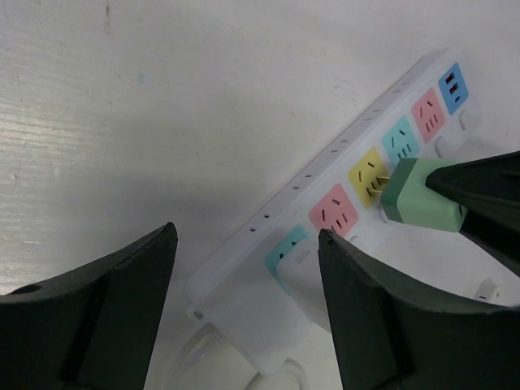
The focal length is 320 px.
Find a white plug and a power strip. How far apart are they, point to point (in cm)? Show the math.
White plug: pixel (298, 272), depth ≈ 17.8 cm
Power strip: pixel (425, 117), depth ≈ 25.5 cm
Difference in the image plane ≈ 15.5 cm
Depth difference = 25.5 − 17.8 = 7.7 cm
Straight-line distance = √(difference in the image plane² + depth difference²) = √(15.5² + 7.7²) = 17.3 cm
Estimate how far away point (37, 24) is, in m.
0.154
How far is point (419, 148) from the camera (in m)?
0.254
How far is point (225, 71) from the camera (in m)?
0.203
